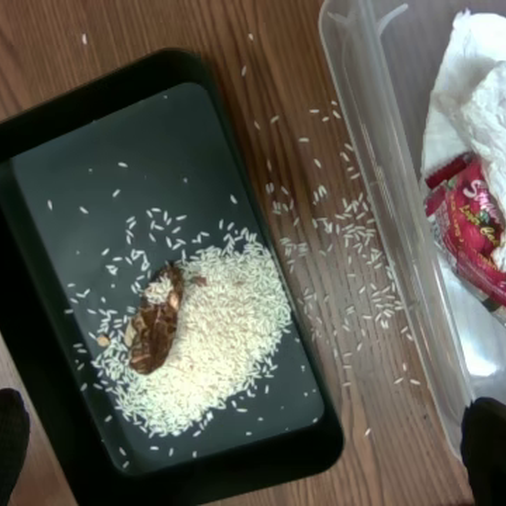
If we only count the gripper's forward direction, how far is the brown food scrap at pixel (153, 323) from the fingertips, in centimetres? 17.3 centimetres
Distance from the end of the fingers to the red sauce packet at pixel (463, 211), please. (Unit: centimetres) 21.7 centimetres
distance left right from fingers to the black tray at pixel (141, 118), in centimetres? Left by 6.9 centimetres
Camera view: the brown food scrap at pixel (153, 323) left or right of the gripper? Left
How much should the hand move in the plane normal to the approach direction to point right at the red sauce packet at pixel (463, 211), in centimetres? Right by 12.4 centimetres, down by 2.1 centimetres
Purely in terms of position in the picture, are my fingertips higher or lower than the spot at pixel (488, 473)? Higher
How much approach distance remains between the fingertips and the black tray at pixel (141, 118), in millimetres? 234 millimetres
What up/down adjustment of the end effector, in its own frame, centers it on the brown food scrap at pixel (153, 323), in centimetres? Down by 9.7 centimetres
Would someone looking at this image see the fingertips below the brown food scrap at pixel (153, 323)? Yes
